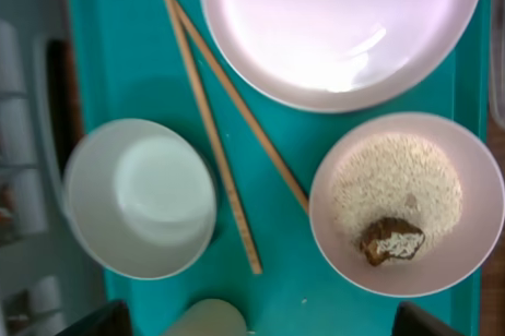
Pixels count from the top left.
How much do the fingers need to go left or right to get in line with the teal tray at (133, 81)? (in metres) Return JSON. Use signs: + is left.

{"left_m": 0.107}

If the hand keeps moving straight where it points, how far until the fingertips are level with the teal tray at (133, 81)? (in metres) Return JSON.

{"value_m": 0.232}

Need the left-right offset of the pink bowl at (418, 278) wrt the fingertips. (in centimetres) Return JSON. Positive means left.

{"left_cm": -10.9}

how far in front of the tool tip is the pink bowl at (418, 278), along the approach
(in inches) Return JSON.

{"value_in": 5.0}

